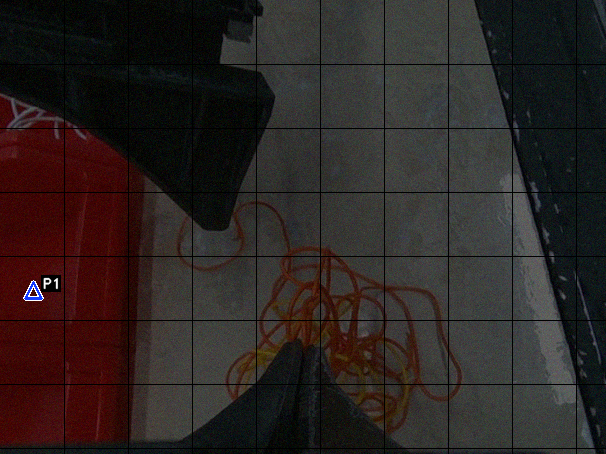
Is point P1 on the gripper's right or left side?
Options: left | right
left
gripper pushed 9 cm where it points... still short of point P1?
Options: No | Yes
Yes
